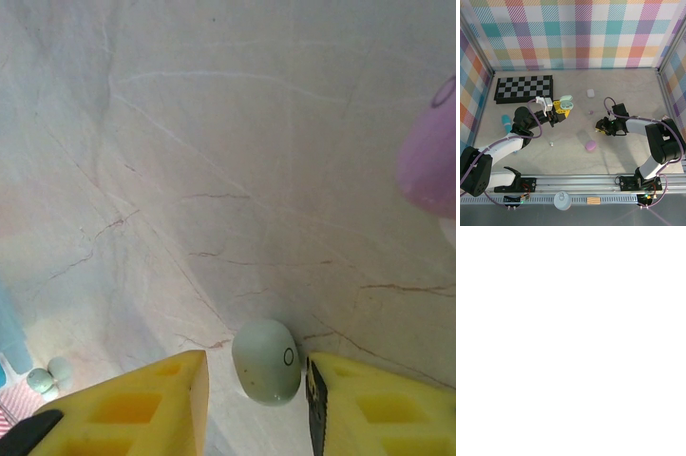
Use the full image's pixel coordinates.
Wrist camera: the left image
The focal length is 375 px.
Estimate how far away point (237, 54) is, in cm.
7.4
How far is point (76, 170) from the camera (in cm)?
13.8
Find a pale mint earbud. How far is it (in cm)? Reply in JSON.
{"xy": [267, 361], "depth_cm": 8.6}
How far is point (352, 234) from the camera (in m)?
0.072
